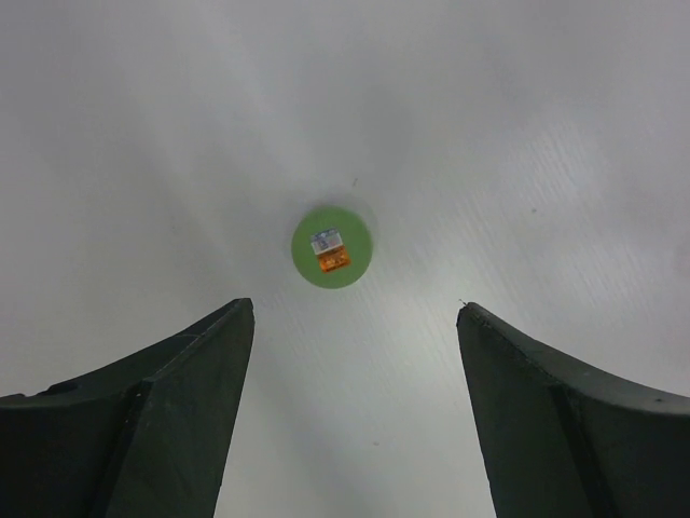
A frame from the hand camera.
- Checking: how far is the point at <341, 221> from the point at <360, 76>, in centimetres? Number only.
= 8.9
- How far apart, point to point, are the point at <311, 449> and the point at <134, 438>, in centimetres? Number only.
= 24.6
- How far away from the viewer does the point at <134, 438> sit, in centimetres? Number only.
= 7.2
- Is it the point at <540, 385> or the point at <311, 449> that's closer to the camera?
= point at <540, 385>
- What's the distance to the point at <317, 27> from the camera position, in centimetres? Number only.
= 25.2
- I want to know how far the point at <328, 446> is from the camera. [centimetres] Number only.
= 29.4
